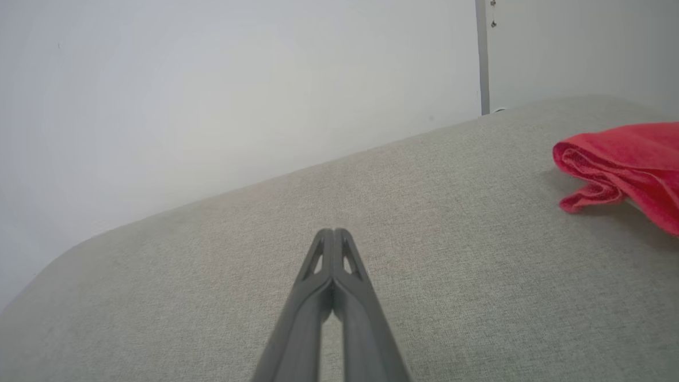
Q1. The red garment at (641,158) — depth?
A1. Approximately 19.6 centimetres

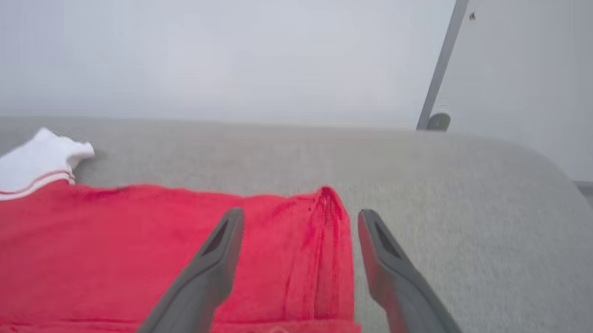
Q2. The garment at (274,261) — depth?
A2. Approximately 22.6 centimetres

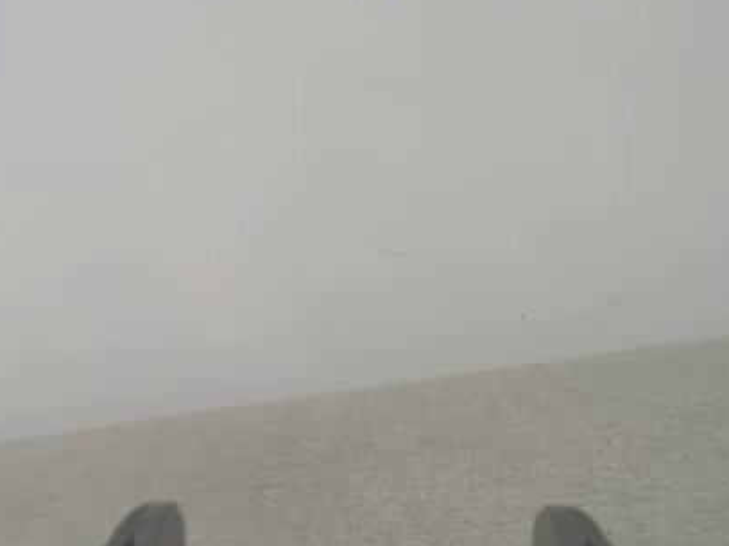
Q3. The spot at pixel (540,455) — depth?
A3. Approximately 36.3 centimetres

